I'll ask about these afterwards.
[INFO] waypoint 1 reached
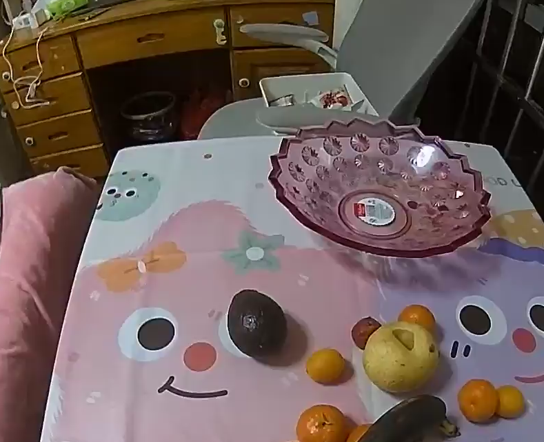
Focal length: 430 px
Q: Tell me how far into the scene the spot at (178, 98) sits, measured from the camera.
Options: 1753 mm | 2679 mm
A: 1753 mm
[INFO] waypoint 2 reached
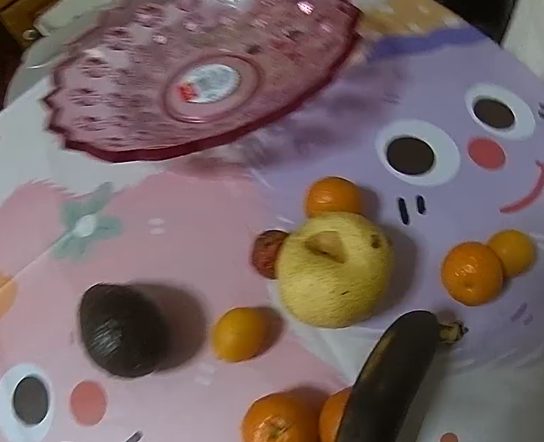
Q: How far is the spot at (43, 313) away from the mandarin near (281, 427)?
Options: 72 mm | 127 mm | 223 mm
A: 223 mm
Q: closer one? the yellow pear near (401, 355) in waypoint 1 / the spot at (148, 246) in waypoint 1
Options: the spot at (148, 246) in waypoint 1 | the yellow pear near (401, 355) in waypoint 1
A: the yellow pear near (401, 355) in waypoint 1
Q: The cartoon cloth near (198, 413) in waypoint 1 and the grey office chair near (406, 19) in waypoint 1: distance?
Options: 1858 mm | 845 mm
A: 845 mm
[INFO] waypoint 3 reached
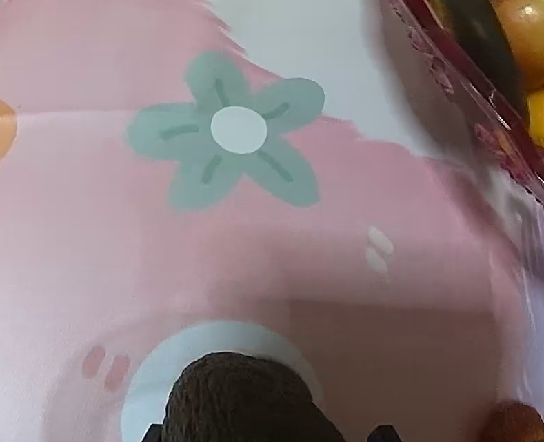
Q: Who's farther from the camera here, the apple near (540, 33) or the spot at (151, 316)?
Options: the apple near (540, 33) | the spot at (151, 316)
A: the apple near (540, 33)
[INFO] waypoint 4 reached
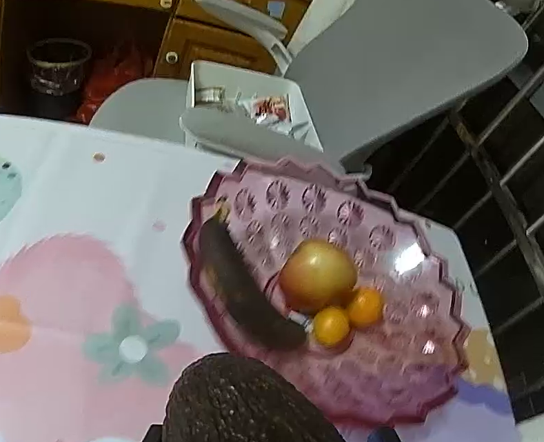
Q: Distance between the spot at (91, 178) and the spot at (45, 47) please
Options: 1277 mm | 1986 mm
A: 1277 mm
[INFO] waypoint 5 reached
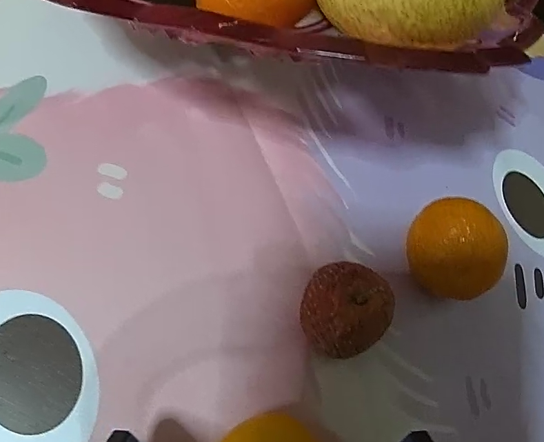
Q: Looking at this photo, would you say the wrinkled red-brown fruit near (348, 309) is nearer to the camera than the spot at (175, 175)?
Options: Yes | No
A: Yes
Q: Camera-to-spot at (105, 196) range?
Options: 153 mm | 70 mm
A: 153 mm
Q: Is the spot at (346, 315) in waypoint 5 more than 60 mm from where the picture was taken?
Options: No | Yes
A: Yes
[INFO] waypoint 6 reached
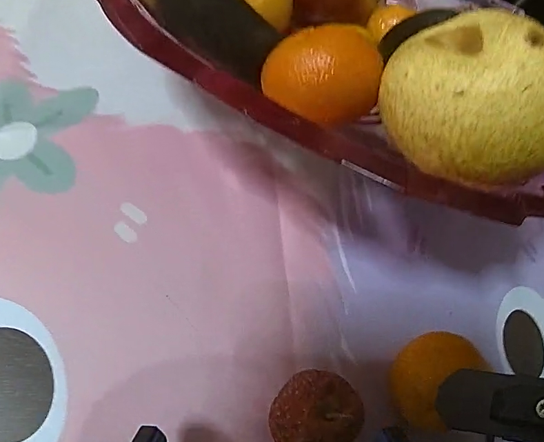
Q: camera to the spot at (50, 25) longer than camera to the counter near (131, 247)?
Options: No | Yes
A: Yes
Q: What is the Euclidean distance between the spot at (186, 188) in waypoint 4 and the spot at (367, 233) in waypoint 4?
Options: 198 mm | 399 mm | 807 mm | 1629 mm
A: 198 mm
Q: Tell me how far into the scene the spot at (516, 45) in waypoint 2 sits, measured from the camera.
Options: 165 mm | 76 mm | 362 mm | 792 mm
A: 362 mm
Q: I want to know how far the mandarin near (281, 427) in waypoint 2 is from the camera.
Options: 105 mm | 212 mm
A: 212 mm
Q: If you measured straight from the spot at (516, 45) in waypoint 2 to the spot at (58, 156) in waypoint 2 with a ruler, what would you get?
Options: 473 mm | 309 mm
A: 473 mm
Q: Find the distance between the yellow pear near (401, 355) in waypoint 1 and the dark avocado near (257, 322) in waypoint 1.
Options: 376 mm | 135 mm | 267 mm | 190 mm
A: 135 mm
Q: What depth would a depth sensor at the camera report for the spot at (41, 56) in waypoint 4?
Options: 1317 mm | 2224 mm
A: 1317 mm
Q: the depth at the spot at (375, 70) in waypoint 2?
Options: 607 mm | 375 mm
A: 375 mm
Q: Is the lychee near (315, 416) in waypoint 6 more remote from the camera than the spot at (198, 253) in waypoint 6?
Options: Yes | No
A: No
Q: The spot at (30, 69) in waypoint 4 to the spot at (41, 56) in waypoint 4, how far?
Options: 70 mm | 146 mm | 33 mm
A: 70 mm
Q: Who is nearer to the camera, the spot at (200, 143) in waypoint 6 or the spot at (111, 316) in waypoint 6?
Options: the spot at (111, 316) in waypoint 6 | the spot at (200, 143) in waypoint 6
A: the spot at (111, 316) in waypoint 6
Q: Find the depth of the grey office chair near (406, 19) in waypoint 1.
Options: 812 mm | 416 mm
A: 812 mm
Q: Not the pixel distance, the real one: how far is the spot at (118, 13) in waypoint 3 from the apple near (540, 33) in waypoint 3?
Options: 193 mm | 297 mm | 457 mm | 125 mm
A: 193 mm
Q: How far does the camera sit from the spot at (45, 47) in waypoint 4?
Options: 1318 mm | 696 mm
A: 1318 mm
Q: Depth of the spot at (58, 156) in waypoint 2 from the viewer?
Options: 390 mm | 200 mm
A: 390 mm
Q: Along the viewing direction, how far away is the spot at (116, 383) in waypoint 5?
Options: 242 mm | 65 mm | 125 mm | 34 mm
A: 125 mm
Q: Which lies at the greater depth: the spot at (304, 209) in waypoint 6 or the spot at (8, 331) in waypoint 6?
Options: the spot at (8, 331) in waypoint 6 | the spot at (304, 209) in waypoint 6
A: the spot at (304, 209) in waypoint 6
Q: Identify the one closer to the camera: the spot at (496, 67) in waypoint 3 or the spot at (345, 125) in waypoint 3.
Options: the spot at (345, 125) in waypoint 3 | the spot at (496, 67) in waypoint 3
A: the spot at (496, 67) in waypoint 3
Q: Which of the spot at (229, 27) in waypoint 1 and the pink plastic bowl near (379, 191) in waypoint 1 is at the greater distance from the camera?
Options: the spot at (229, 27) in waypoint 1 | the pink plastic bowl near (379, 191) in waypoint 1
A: the spot at (229, 27) in waypoint 1
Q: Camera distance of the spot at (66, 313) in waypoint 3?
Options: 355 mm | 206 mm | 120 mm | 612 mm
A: 120 mm
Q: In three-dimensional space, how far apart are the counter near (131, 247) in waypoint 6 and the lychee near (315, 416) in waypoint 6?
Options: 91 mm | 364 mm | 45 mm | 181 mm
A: 91 mm
